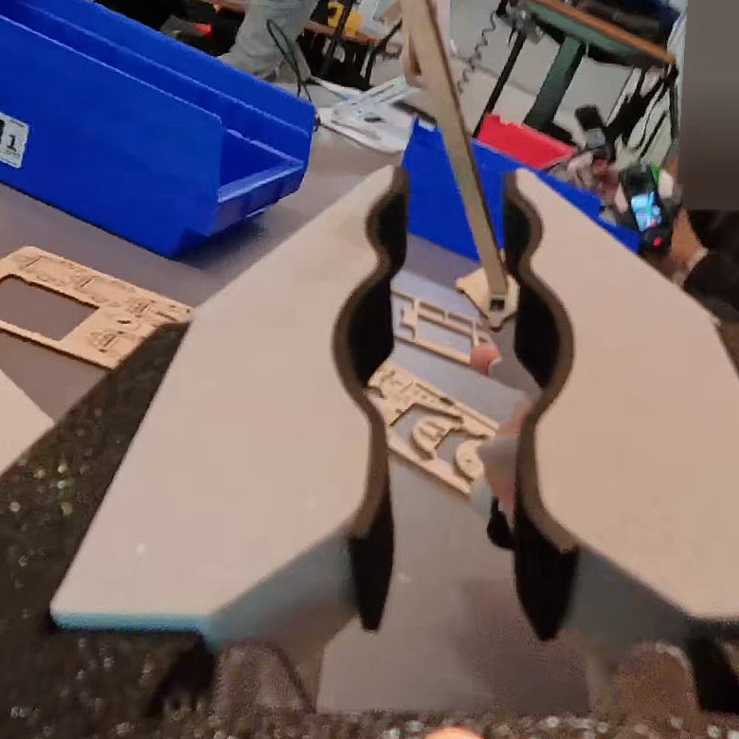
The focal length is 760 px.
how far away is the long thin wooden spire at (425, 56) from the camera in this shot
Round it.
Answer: The depth is 11 cm.
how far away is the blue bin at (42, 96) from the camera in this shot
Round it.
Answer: The depth is 47 cm.
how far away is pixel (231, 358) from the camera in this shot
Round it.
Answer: The depth is 9 cm.
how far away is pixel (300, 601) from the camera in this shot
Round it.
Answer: The depth is 7 cm.
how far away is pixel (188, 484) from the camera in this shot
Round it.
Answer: The depth is 8 cm.
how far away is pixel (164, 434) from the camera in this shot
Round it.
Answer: The depth is 9 cm.
